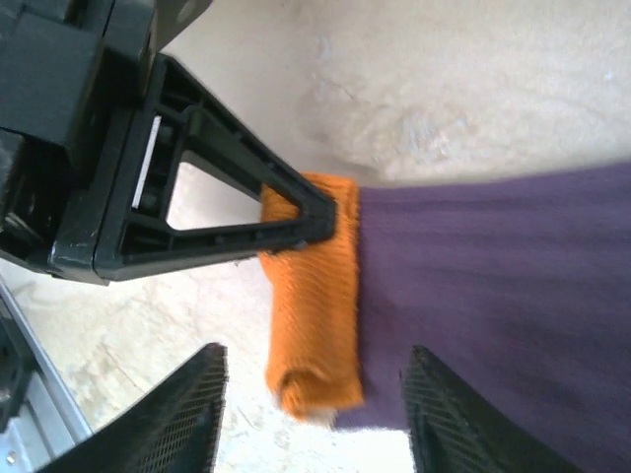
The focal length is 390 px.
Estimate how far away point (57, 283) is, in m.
0.325
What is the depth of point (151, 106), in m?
0.108
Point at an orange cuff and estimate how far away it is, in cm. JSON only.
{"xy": [312, 374], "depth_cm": 11.8}
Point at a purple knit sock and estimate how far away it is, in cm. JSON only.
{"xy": [505, 276], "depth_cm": 12.2}
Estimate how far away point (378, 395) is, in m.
0.139
